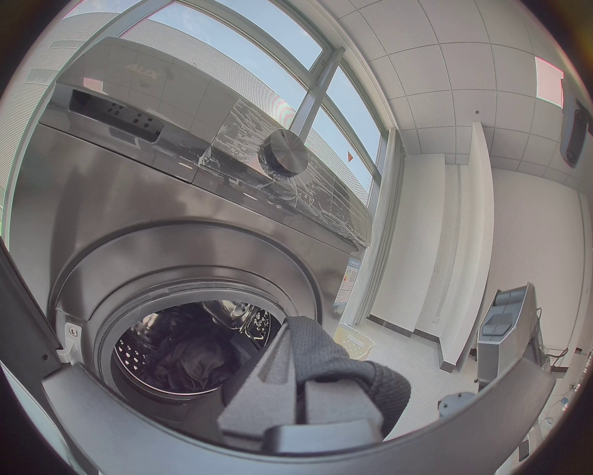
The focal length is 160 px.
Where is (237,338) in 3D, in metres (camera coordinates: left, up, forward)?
(0.206, -0.352, 0.484)

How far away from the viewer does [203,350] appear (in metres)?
0.290

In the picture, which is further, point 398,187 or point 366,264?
point 398,187

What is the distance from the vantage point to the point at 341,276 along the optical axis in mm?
324

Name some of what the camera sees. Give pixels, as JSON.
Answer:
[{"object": "black cloth", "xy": [334, 365]}]

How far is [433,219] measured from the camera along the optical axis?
1820 mm

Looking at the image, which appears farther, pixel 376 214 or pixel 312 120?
pixel 376 214

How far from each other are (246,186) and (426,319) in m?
2.659

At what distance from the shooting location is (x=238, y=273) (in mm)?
189

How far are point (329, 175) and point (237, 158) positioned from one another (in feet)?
0.524

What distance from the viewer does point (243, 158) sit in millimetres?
150

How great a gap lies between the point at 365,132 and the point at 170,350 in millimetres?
2447

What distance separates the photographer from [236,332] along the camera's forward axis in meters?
0.518

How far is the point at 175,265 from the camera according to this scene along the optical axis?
0.140 m

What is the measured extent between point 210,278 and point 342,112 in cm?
183.0

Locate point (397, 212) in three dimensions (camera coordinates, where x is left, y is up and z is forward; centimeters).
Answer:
(-154.3, 37.3, 217.0)

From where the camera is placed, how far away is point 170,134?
10.3 centimetres

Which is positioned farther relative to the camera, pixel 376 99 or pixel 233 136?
pixel 376 99
